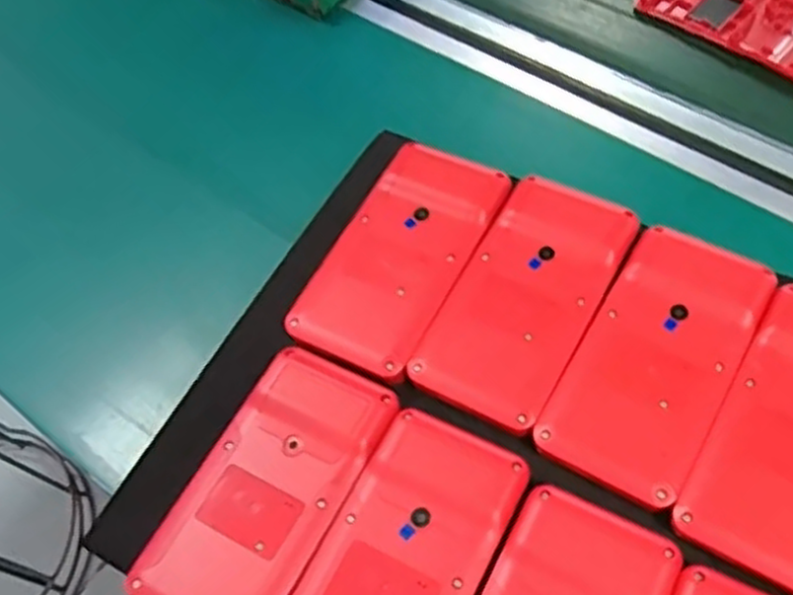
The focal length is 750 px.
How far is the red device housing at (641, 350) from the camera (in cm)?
31.4
